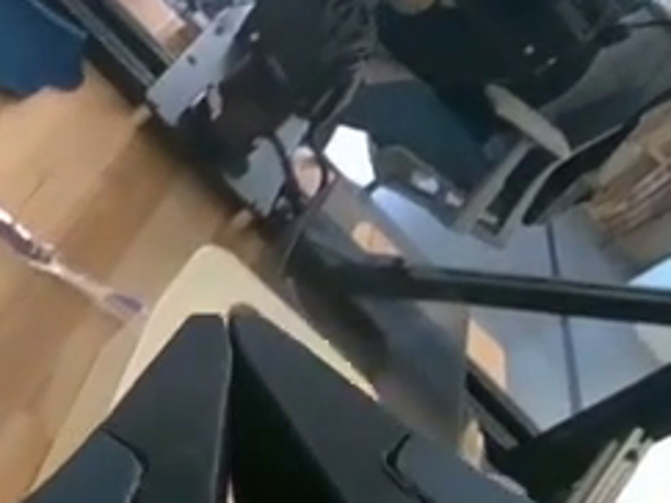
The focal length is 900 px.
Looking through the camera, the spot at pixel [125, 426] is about 3 inches away.
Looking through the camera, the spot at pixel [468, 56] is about 82 inches away.
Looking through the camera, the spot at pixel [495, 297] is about 27 inches away.
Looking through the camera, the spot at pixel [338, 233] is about 27 inches away.
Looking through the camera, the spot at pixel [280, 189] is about 27 inches away.
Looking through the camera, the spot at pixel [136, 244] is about 21 inches away.
